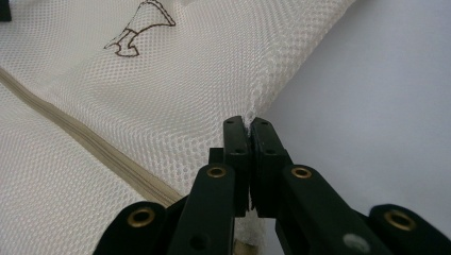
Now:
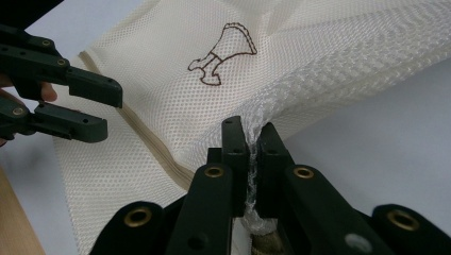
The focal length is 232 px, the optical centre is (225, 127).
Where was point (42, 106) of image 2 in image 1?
moved
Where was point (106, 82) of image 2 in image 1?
moved
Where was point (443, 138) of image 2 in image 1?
[360, 85]
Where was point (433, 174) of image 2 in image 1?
[354, 120]
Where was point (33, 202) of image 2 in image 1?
out of view
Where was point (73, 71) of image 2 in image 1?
moved
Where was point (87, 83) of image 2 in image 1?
moved
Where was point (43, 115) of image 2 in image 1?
moved
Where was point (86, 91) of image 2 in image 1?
moved
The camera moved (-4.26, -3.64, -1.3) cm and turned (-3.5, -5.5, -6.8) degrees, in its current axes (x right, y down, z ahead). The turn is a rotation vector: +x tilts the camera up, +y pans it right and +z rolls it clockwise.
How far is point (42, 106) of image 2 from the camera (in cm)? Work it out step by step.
Same point in image 1: it moved, so can't triangulate
Estimated depth ≈ 14.8 cm
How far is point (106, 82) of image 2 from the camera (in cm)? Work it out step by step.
Same point in image 1: it moved, so can't triangulate
Estimated depth ≈ 17.0 cm
